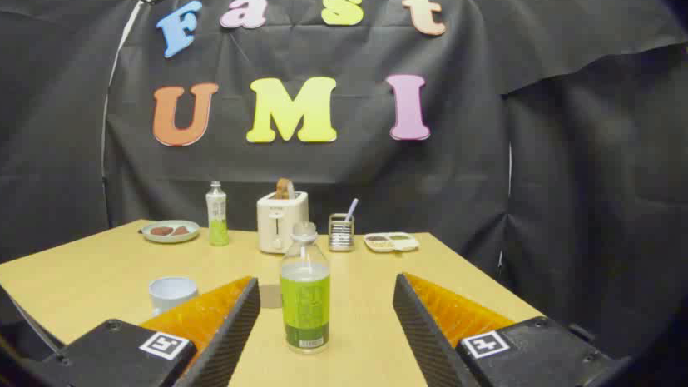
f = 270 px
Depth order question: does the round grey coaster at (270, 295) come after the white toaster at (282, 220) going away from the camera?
No
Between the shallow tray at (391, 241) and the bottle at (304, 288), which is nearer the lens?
Pretty sure it's the bottle.
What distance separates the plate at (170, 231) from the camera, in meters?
Estimated at 0.739 m.
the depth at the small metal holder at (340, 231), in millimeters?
That's 745 mm.
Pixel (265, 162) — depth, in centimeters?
Pixel (265, 162) sits about 95.4 cm away.
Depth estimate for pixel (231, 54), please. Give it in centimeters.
Estimated at 90.9 cm.
